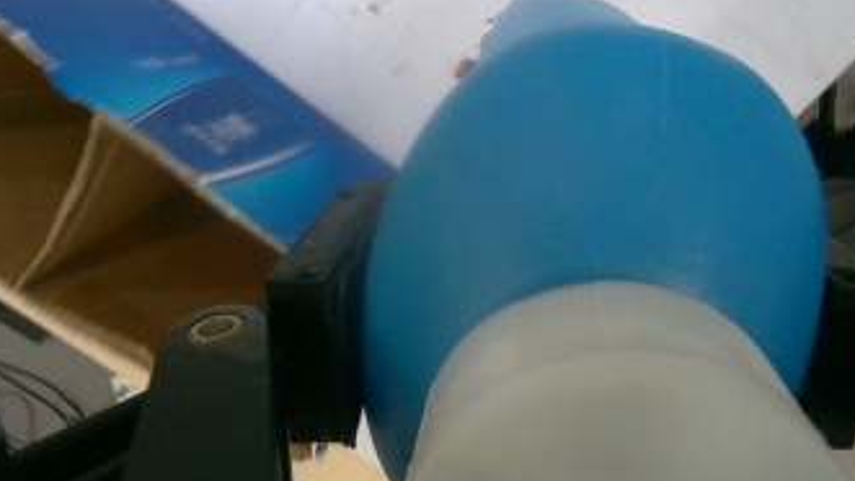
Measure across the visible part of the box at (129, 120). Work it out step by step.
Real span ≈ 18.3 cm
Opposite edges: (7, 289), (200, 23)
Apparent span = √((200 − 7)² + (289 − 23)²) = 329 px
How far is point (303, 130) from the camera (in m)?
0.34
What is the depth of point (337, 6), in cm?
36.3
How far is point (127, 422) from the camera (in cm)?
6.7
